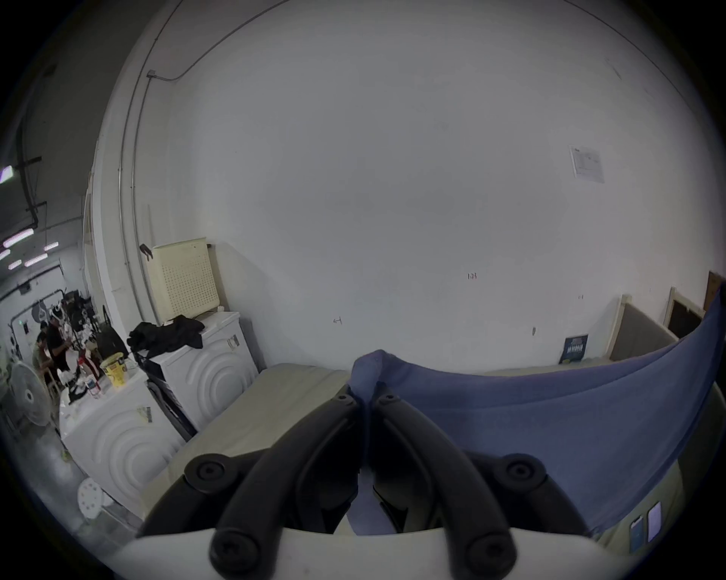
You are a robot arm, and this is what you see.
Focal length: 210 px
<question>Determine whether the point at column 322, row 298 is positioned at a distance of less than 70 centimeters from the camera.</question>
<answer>no</answer>
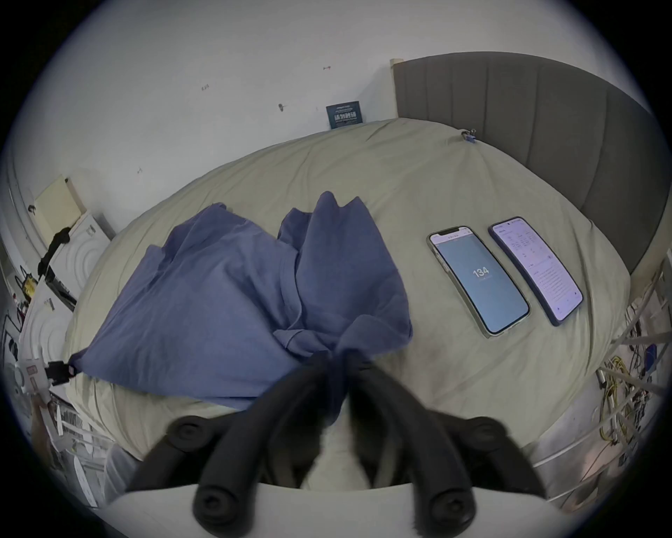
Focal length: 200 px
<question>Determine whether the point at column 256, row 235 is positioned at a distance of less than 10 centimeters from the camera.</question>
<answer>no</answer>
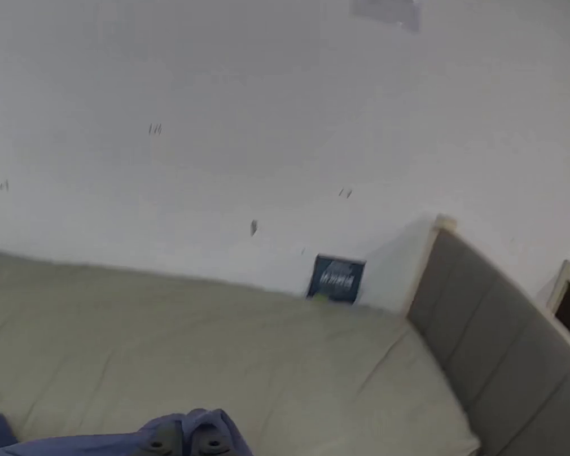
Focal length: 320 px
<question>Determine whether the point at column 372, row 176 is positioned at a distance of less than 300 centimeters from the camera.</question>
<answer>yes</answer>
